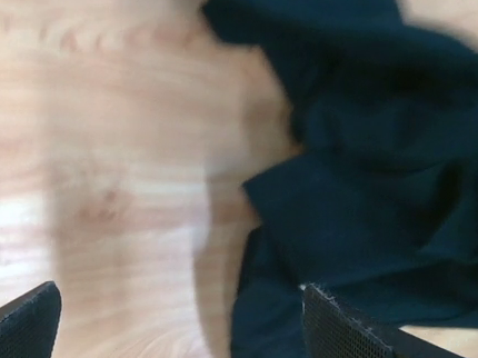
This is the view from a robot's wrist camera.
Along the gripper's pointing direction, the shirt located at (398, 170) lies ahead of the fingertips by 10.5 centimetres.
Laterally, the shirt located at (398, 170) lies away from the gripper tips by 12.1 centimetres to the right.
